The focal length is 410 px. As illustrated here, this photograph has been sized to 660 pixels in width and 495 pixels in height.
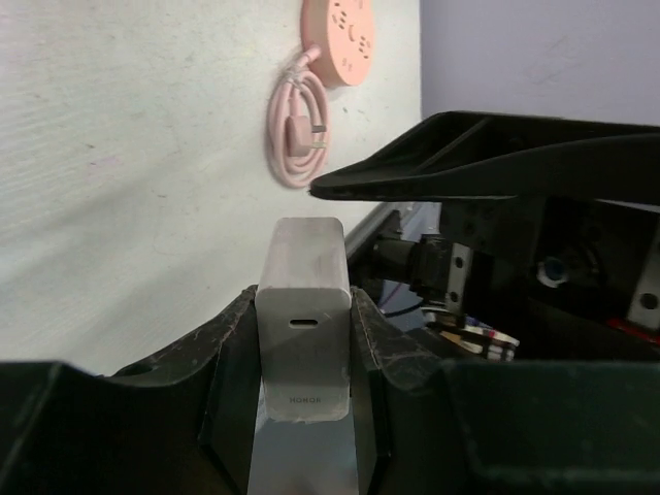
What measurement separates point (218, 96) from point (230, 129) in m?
0.03

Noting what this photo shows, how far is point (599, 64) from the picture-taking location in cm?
59.7

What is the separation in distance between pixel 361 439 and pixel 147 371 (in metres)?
0.05

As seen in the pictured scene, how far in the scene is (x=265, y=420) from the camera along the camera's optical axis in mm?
436

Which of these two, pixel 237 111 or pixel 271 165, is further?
pixel 271 165

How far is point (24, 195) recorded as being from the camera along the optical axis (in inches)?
8.09

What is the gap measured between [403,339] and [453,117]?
0.12 metres

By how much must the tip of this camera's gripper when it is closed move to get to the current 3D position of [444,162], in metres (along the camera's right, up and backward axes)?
(0.052, 0.051, -0.006)

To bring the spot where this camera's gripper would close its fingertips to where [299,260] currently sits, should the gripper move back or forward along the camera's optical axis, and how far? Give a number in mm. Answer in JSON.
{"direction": "back", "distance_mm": 18}

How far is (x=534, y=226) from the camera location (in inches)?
6.41

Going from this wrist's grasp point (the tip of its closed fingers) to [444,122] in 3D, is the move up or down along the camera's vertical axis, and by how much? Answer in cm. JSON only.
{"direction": "up", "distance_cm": 7.3}

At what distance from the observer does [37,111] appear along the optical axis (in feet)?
0.67

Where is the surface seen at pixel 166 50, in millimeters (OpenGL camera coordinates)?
(-102, 132, -262)

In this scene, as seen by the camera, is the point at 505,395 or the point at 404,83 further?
the point at 404,83

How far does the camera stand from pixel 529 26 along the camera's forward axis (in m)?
0.61

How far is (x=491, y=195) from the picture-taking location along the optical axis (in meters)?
0.14

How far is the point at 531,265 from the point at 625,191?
5.7 centimetres

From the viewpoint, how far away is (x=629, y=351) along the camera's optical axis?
0.475 ft

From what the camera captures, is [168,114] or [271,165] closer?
[168,114]

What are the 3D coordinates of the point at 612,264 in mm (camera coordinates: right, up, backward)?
(113, -5, -157)

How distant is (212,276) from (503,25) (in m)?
0.61

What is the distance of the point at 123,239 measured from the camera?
25.7 cm

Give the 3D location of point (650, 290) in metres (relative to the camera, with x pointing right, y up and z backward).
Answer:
(0.119, -0.014, -0.145)

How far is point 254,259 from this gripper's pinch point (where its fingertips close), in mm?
233

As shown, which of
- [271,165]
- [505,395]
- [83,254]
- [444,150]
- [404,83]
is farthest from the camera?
[404,83]

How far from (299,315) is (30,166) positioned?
7.04 inches

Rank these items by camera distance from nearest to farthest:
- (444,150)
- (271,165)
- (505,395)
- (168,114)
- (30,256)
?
(505,395)
(444,150)
(30,256)
(168,114)
(271,165)
